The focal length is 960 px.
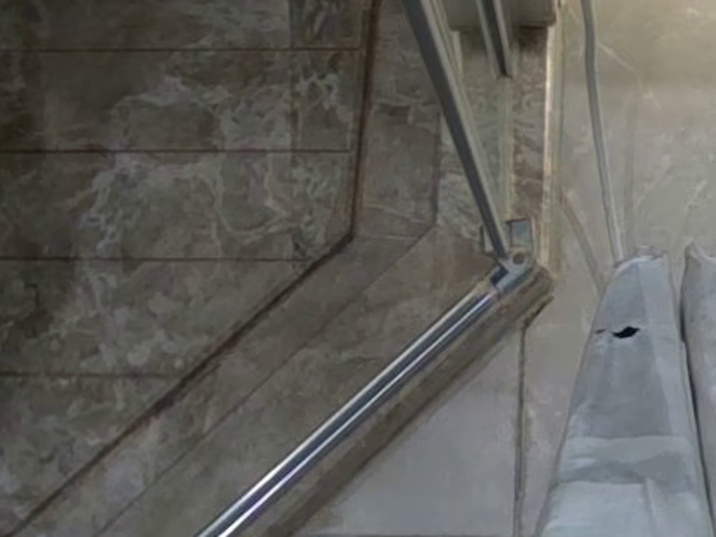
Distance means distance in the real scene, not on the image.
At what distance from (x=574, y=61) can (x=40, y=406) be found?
1.181 feet

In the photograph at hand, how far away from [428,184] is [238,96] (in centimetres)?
12.6

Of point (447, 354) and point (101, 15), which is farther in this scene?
point (101, 15)

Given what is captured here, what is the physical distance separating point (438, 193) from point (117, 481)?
0.765 feet

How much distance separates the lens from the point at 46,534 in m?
0.542

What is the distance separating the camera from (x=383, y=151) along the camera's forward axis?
0.583m

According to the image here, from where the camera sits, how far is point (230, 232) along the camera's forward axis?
58.1cm

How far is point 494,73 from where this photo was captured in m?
0.550

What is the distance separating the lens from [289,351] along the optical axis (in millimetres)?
549

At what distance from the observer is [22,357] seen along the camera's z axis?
576 millimetres

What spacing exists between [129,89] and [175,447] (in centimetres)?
21.8

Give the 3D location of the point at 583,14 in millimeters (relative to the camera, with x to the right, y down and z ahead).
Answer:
(139, -159, 594)

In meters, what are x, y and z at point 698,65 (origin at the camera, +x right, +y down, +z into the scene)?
(0.205, -0.125, 0.563)

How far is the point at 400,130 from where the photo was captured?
586 mm

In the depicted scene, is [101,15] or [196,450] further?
[101,15]

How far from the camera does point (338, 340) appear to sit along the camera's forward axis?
0.538 m

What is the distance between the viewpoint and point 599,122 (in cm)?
57.0

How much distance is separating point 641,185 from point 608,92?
0.211ft

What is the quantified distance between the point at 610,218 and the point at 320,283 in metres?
0.171

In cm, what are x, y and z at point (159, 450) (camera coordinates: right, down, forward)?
(-10.3, 9.8, 54.6)
